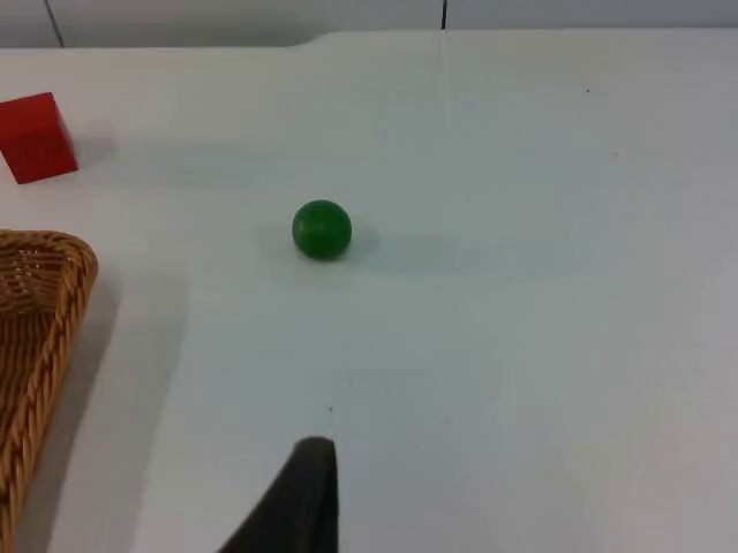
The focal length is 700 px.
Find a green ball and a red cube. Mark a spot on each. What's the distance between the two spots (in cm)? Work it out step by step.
Green ball: pixel (322, 228), depth ~ 50.1 cm
Red cube: pixel (35, 137), depth ~ 55.8 cm
Gap across the image ~ 24.1 cm
Depth gap = 55.8 - 50.1 = 5.7 cm
Distance = sqrt(gap across the image**2 + depth gap**2) = sqrt(24.1**2 + 5.7**2) = 24.8 cm
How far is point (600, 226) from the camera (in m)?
0.55
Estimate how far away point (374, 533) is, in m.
0.39
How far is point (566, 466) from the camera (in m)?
0.42
